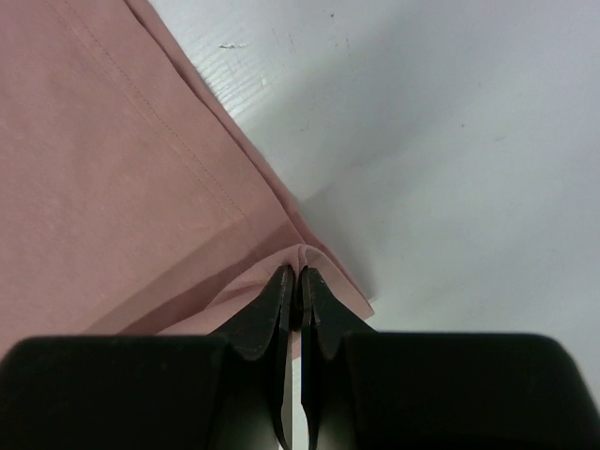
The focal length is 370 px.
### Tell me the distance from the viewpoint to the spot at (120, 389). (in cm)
Estimated at 3.1cm.

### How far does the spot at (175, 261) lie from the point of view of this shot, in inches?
I'd say 7.8in.

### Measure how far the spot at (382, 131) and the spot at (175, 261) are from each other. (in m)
Somewhere around 0.126m.

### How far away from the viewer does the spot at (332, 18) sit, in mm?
Close to 159mm.

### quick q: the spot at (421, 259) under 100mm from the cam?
No.

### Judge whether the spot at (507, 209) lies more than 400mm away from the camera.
No.

